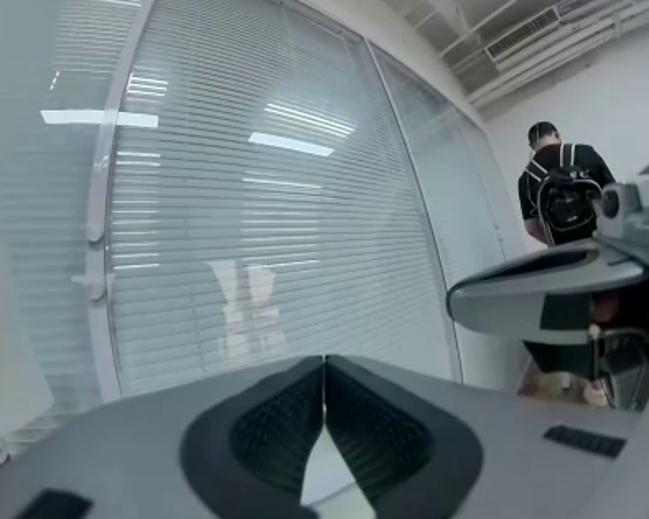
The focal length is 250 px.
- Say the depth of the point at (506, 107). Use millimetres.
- 1816mm
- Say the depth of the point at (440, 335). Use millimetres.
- 835mm
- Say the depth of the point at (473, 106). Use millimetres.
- 1997mm
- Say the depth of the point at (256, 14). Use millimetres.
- 605mm
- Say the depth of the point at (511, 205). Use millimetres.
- 1852mm
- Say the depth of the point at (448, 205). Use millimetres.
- 1039mm
